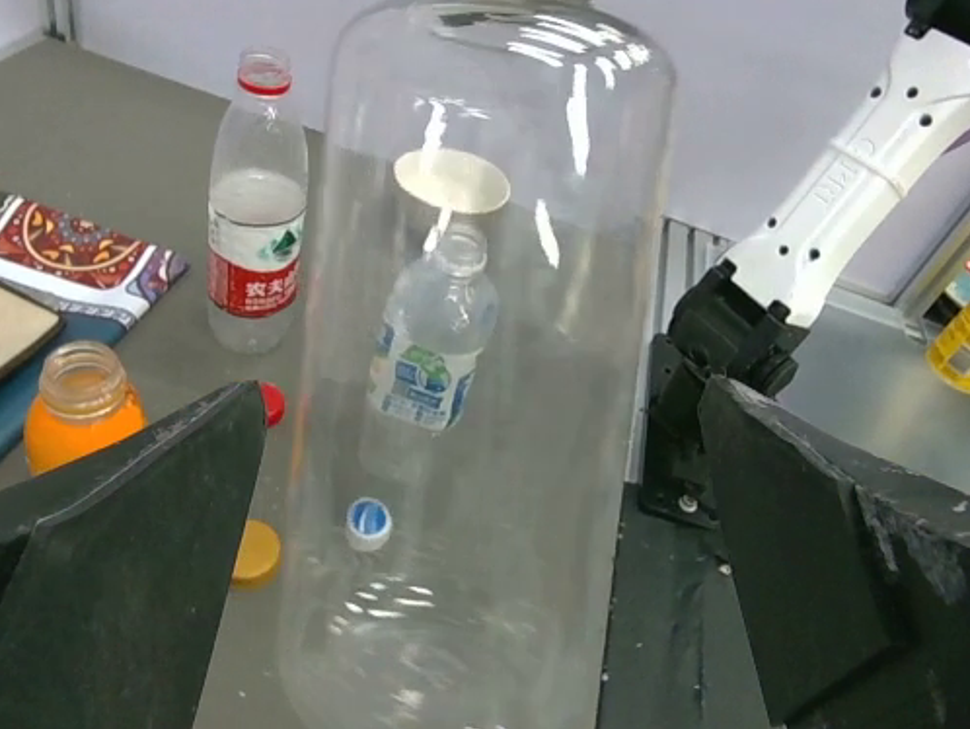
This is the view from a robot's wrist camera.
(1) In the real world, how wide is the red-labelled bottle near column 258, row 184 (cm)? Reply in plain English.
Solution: About 6.1 cm across.
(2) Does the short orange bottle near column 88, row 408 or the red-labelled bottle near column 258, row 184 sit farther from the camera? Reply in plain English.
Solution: My answer is the red-labelled bottle.
